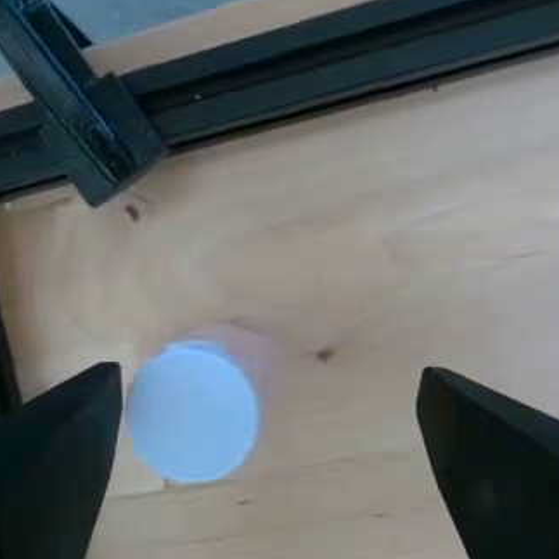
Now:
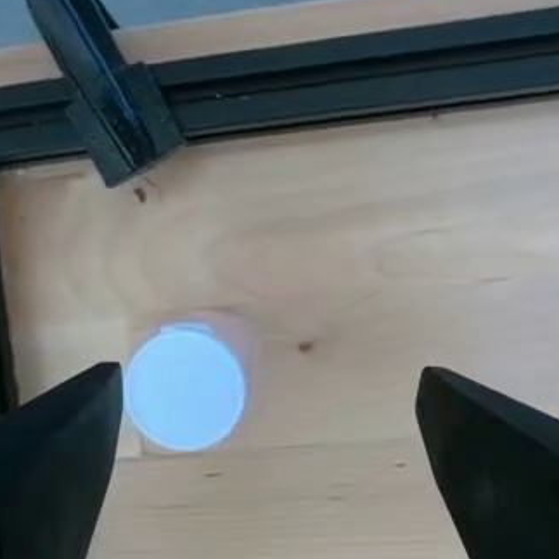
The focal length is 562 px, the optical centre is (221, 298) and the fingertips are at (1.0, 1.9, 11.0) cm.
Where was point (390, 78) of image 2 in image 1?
[376, 52]
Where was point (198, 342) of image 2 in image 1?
[206, 360]
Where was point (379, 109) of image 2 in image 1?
[370, 87]
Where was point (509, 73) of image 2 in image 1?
[505, 28]
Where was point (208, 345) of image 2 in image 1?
[217, 363]
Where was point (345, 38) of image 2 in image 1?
[324, 17]
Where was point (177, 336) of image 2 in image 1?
[184, 355]
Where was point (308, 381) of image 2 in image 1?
[330, 391]
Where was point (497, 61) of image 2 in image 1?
[490, 17]
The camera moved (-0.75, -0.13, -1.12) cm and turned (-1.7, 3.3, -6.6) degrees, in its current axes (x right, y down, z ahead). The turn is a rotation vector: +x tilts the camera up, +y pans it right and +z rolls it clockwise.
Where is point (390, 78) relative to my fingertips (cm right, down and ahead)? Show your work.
In image 1: (376, 52)
Lens distortion: small
Without the rotation = (376, 52) rotated by (1.7, -3.3, 6.6) degrees = (371, 54)
Shift in y = 54 - 78 = -24 px
Pixels from centre = 54 - 298 = -244 px
Depth = (focal length * move down - pixels from centre * move ahead) / shift = (562 * (-0.13) - (-244) * (-1.12)) / (-24) = (-73.06 - 273.28) / (-24) = -346.34 / (-24) = 14.4 cm
Right of the camera = (x - centre x) * depth / focal length = (390 - 221) * 14.4 / 562 = 4.3 cm
Down from the camera = (y - centre y) * depth / focal length = (78 - 298) * 14.4 / 562 = -5.6 cm
From the fingertips = (right, down, depth) - fingertips = (4.3, -5.6, 14.4) - (1.0, 1.9, 11.0) = (3.3, -7.5, 3.4) cm
Would closing now pinch that exact spot? no
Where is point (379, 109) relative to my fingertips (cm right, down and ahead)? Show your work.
In image 1: (370, 87)
Lens distortion: small
Without the rotation = (370, 87) rotated by (1.7, -3.3, 6.6) degrees = (361, 88)
Shift in y = 88 - 109 = -21 px
Pixels from centre = 88 - 298 = -210 px
Depth = (focal length * move down - pixels from centre * move ahead) / shift = (562 * (-0.13) - (-210) * (-1.12)) / (-21) = (-73.06 - 235.2) / (-21) = -308.26 / (-21) = 14.7 cm
Right of the camera = (x - centre x) * depth / focal length = (379 - 221) * 14.7 / 562 = 4.1 cm
Down from the camera = (y - centre y) * depth / focal length = (109 - 298) * 14.7 / 562 = -4.9 cm
From the fingertips = (right, down, depth) - fingertips = (4.1, -4.9, 14.7) - (1.0, 1.9, 11.0) = (3.1, -6.8, 3.7) cm
Would closing now pinch that exact spot? no
